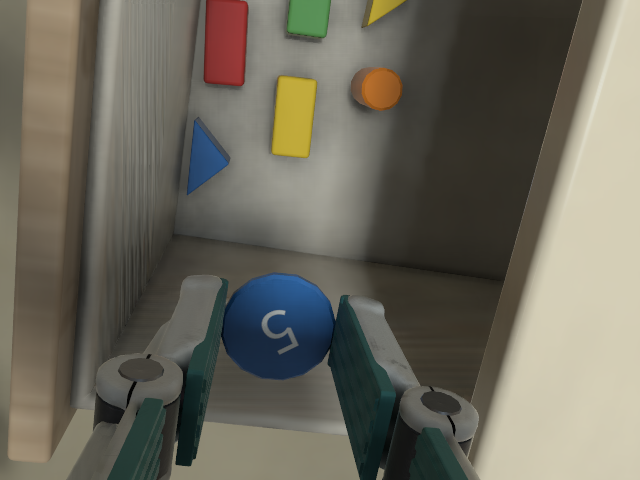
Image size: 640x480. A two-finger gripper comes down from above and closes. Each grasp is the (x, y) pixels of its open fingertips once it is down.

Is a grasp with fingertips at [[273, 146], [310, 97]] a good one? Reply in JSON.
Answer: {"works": false, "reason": "too_narrow"}

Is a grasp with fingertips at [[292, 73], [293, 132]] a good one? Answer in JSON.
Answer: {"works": false, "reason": "finger_hits_object"}

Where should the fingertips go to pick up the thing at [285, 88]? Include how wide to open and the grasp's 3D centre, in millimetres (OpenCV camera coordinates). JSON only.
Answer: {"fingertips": [[259, 111], [325, 119]], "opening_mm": 53, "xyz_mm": [-22, -99, 475]}

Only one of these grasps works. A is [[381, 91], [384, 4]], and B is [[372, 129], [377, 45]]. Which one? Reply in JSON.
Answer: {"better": "B", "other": "finger_hits_object"}

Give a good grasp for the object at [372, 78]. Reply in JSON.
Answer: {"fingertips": [[366, 121], [383, 53]]}

